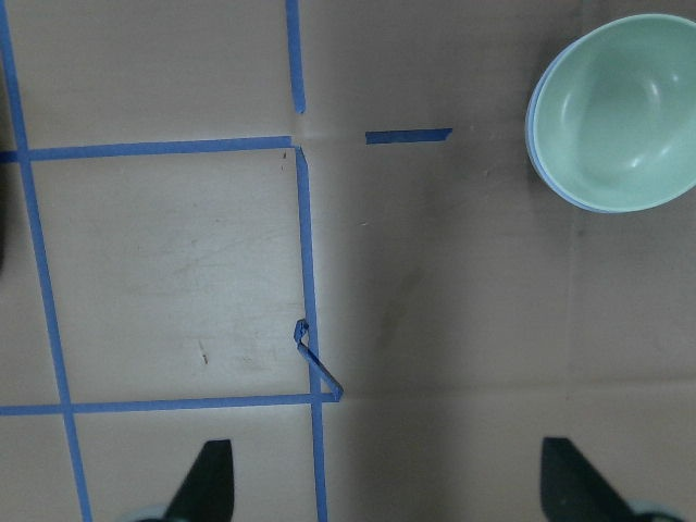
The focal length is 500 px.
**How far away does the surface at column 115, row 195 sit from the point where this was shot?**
Approximately 43.8cm.

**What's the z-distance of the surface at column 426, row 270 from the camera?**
Approximately 45.3cm.

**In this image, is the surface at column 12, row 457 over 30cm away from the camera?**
Yes.

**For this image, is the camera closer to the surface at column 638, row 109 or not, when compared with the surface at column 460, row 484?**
Yes.

